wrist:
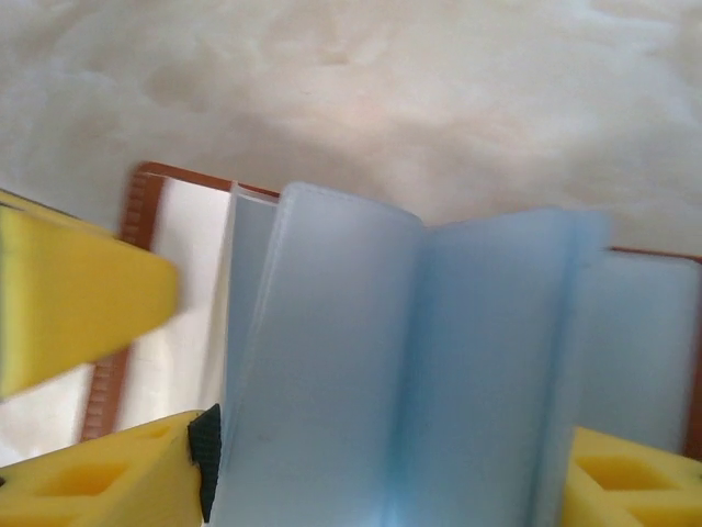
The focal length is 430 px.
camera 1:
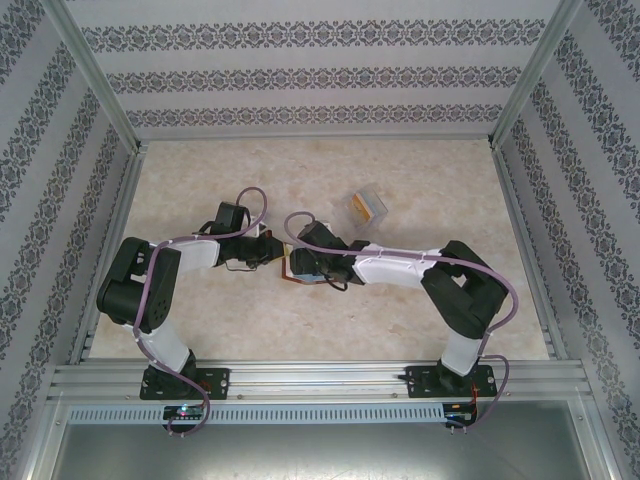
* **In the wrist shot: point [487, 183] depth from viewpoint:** 5.0 inches.
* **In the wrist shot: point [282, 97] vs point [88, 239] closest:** Point [88, 239].
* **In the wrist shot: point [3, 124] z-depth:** 7.7 inches.
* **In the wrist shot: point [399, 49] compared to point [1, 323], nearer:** Point [1, 323].
